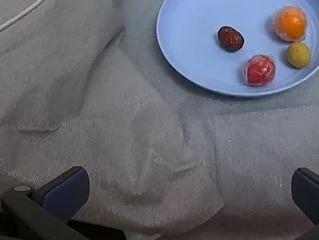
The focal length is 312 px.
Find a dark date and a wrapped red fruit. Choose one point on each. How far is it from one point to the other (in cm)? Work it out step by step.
Dark date: pixel (229, 38), depth ≈ 32.5 cm
Wrapped red fruit: pixel (260, 70), depth ≈ 29.3 cm
Difference across the image ≈ 4.5 cm
Depth difference = 32.5 - 29.3 = 3.2 cm
Total distance = sqrt(difference across the image^2 + depth difference^2) = sqrt(4.5^2 + 3.2^2) = 5.5 cm
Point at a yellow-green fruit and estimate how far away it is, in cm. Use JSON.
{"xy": [299, 53], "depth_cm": 30.3}
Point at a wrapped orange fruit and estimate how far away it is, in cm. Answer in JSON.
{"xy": [290, 23], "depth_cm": 31.0}
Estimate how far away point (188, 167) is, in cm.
26.4
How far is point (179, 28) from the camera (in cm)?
35.3
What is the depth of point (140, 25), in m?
0.38
